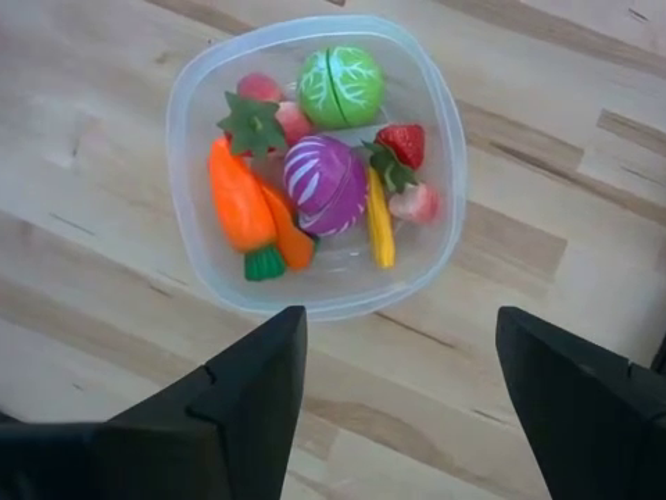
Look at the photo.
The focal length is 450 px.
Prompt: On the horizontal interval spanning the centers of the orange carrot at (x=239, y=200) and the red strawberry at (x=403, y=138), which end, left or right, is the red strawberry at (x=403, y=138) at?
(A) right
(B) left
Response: (A) right

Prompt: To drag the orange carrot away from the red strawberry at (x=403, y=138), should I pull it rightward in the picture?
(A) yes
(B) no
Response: (B) no

